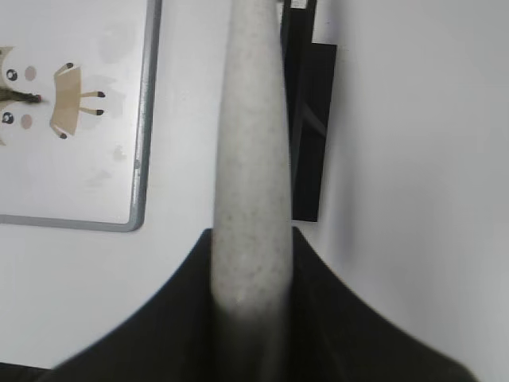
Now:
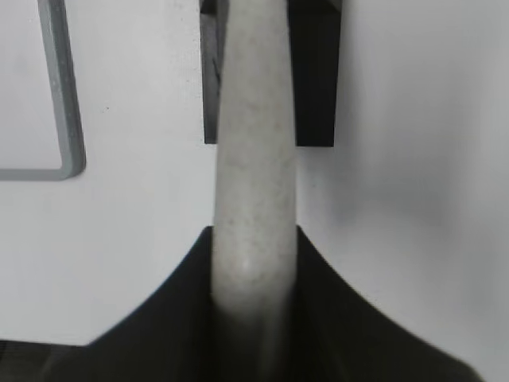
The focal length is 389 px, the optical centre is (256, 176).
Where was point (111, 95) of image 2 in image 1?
[172, 175]
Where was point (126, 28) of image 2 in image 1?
[190, 135]
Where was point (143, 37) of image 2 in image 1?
[199, 142]
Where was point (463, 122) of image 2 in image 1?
[403, 212]
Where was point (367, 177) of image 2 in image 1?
[340, 245]
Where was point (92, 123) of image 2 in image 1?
[155, 194]
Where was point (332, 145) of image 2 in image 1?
[316, 221]
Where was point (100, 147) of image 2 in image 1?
[157, 210]
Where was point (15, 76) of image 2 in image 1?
[110, 158]
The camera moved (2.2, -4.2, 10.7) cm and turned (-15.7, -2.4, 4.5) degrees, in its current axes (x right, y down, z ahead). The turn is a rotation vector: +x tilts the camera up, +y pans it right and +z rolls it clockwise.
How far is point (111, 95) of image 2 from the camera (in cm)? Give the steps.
In image 1: (172, 175)
Lens distortion: small
Without the rotation = (172, 175) rotated by (15.7, 2.4, -4.5) degrees = (182, 72)
Parallax in x = 182 - 111 = 71 px
Pixels from centre = 182 - 256 = -74 px
Depth = (focal length · move right - pixels from centre · move ahead) / parallax = (389 · 2.2 - (-74) · 10.7) / 71 = (855.8 - (-791.8)) / 71 = 1647.6 / 71 = 23.2 cm
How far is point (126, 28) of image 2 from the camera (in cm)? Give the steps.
In image 1: (190, 135)
Lens distortion: small
Without the rotation = (190, 135) rotated by (15.7, 2.4, -4.5) degrees = (195, 27)
Parallax in x = 195 - 126 = 69 px
Pixels from centre = 195 - 256 = -61 px
Depth = (focal length · move right - pixels from centre · move ahead) / parallax = (389 · 2.2 - (-61) · 10.7) / 69 = (855.8 - (-652.7)) / 69 = 1508.5 / 69 = 21.9 cm
